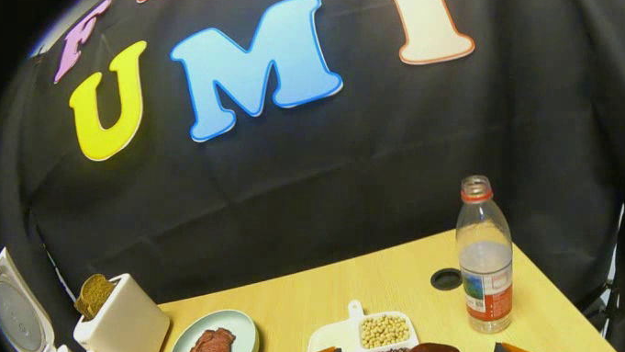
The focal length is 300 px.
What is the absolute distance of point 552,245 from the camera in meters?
0.478

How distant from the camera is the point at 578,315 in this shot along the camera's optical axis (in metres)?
0.199

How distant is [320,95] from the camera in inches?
23.69

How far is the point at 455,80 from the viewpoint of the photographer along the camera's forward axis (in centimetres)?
53.1

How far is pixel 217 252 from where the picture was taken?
717 millimetres

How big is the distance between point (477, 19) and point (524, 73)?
0.173 meters

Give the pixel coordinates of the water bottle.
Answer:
[485, 256]

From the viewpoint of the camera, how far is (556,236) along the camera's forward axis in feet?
1.550

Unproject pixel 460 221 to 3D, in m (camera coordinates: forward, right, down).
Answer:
(0.251, 0.139, 0.048)

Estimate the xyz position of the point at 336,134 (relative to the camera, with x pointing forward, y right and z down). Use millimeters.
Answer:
(611, 46, -97)

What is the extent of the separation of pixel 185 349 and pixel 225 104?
0.567m

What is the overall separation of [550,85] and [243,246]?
0.810m

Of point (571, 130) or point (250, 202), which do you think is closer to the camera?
point (571, 130)

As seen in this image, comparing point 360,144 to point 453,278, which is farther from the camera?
point 360,144

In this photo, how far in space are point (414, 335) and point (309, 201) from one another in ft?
1.334

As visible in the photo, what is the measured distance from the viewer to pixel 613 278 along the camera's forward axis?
1.340ft

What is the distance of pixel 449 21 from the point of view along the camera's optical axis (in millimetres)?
507
